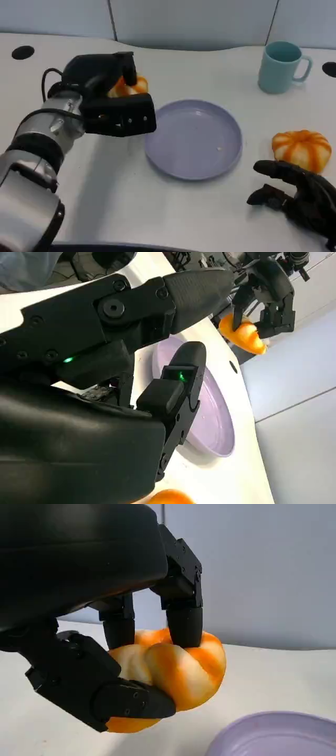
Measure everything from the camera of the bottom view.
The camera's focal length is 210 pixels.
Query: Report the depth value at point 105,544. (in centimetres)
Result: around 6.4 centimetres
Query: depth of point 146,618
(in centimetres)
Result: around 51.3 centimetres
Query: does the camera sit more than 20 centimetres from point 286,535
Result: yes
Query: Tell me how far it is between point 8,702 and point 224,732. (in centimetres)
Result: around 30.4 centimetres
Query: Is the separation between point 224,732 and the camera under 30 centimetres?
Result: yes
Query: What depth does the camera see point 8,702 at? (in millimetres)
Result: around 298 millimetres
